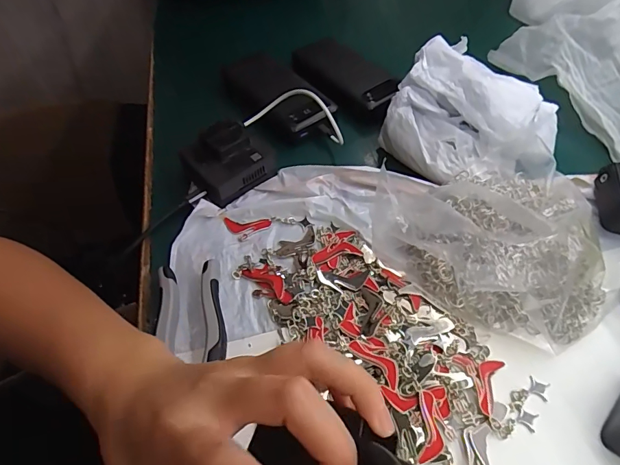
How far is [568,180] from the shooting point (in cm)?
42.5

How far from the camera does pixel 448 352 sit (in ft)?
1.064

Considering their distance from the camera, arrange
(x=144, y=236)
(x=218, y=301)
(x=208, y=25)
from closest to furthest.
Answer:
(x=218, y=301) < (x=144, y=236) < (x=208, y=25)

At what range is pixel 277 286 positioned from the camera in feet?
1.199

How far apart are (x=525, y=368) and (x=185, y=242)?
0.307 metres

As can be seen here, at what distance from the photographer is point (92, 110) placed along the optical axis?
84.7cm

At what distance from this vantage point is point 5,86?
3.089 ft

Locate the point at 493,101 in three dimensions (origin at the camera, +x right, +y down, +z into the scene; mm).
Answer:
(174, -124, 393)

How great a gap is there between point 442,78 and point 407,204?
0.134 m

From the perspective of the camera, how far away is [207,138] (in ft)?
1.383

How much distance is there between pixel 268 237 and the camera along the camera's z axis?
397 millimetres

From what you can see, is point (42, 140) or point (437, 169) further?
point (42, 140)

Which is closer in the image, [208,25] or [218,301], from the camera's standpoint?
[218,301]

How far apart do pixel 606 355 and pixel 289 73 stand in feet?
1.427

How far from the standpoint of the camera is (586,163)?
481 millimetres

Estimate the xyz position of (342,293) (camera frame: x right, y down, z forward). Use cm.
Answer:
(2.8, 5.3, 35.6)

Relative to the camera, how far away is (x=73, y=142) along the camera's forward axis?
0.891 meters

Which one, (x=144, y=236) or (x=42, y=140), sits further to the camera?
(x=42, y=140)

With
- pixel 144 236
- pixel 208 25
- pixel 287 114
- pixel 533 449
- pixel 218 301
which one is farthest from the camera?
pixel 208 25

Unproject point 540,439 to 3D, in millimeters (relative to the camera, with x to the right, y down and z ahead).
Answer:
(162, 146, 292)

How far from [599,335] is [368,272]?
18.8cm

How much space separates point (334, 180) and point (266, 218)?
8.3 centimetres

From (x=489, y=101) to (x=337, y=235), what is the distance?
19.2 cm
